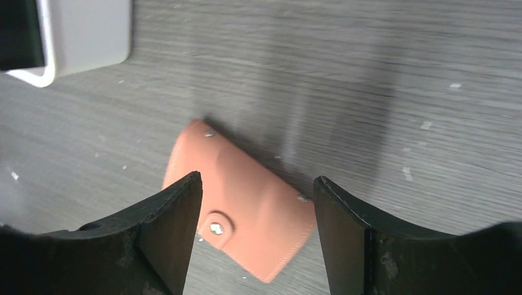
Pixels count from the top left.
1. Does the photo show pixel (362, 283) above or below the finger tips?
In the photo, pixel (362, 283) is below the finger tips.
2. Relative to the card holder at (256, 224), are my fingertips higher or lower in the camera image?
In the camera image, the fingertips appear higher than the card holder at (256, 224).
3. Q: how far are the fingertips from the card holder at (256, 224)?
Estimated at 4.0 cm.
